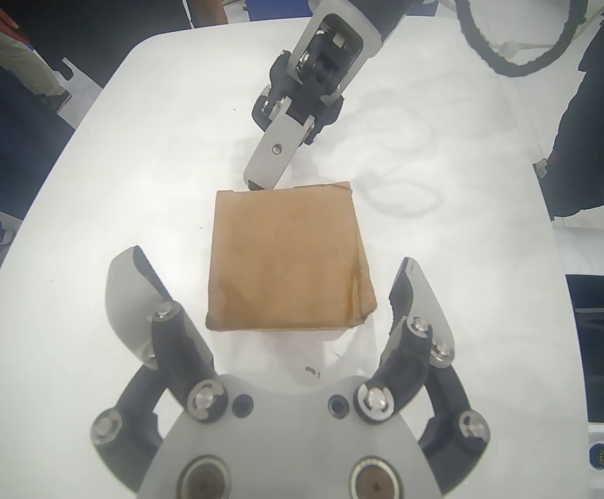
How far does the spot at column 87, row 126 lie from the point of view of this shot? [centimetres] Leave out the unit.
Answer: 31.9
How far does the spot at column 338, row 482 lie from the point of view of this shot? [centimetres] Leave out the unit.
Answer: 4.5
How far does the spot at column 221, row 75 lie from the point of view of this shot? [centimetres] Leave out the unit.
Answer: 32.5
